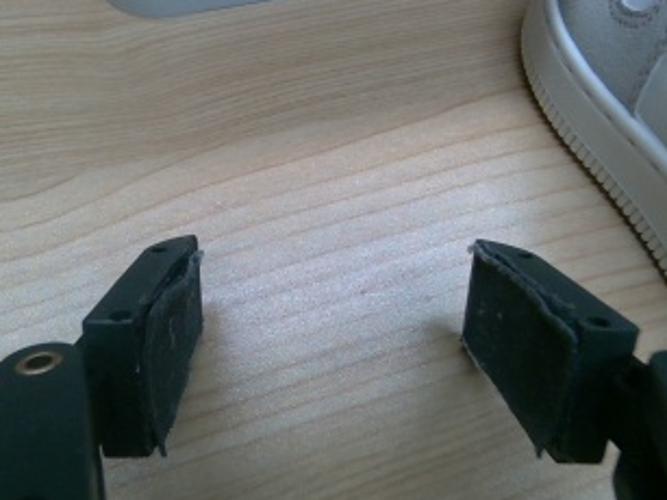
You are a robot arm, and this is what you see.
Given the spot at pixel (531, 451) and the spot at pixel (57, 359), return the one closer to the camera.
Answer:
spot at pixel (57, 359)
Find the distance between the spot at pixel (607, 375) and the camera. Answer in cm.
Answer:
6.5
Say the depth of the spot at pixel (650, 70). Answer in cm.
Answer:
11.6
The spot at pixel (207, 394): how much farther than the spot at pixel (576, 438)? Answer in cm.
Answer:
3.1
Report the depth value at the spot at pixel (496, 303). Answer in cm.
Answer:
8.4
